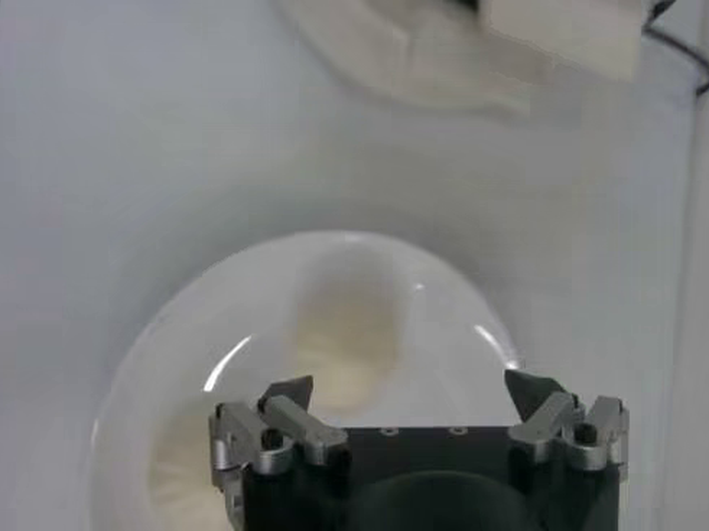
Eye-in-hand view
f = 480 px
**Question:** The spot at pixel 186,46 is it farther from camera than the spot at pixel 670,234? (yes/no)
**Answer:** No.

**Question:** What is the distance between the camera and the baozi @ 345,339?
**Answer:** 0.355 m.

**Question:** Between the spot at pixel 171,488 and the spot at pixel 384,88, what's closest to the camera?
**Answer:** The spot at pixel 171,488.

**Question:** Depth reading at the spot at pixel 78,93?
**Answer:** 0.318 m.

